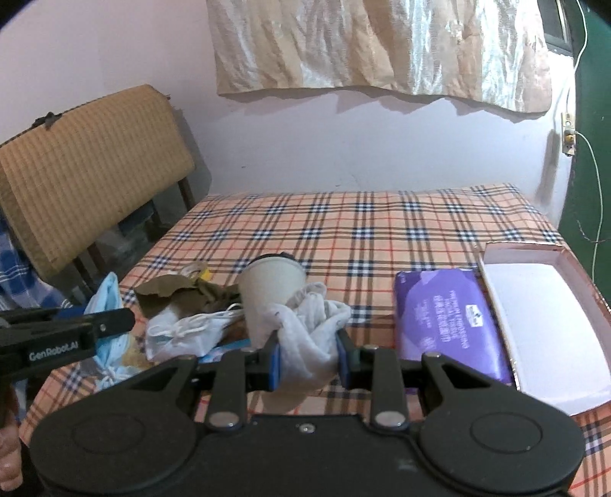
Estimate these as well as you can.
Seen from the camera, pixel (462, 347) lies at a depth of 21.4 cm.
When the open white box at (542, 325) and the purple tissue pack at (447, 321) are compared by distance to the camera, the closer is the purple tissue pack.
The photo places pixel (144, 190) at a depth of 88.2 cm.
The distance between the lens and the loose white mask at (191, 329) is 29.6 cm.
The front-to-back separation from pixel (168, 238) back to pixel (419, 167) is 39.0 cm.
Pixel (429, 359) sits 8.3 cm from the camera.
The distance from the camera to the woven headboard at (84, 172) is 66.3 cm.
